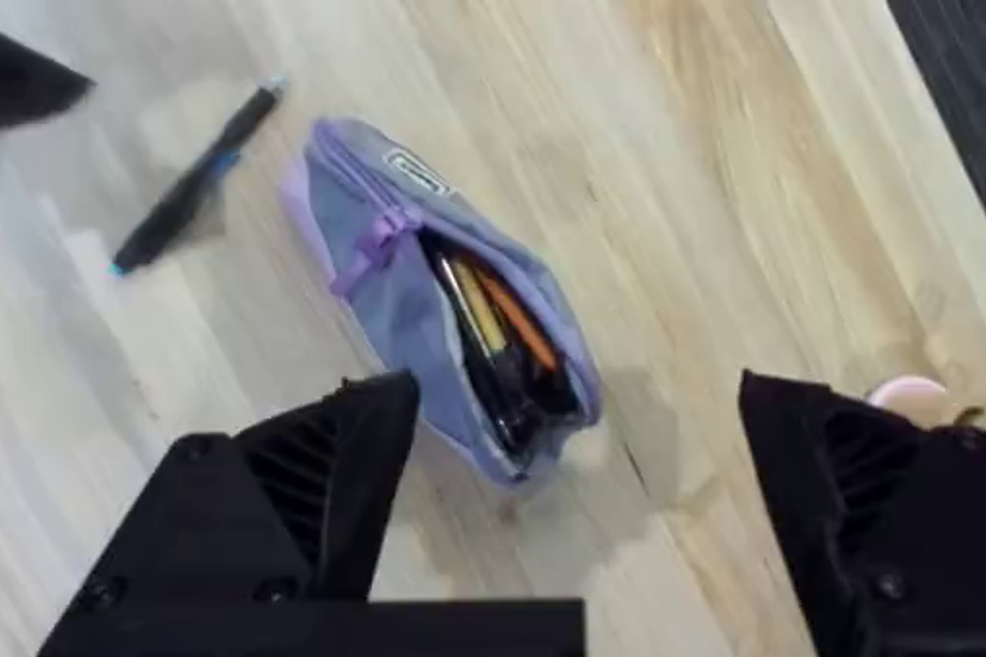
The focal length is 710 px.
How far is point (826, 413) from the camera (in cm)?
15.6
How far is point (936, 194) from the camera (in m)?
0.506
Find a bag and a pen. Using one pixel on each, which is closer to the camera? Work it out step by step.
Bag: pixel (417, 260), depth ≈ 32.3 cm
Pen: pixel (171, 214), depth ≈ 39.5 cm
Depths: 32.3 < 39.5
Closer to the camera: bag
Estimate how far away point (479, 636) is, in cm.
9.8
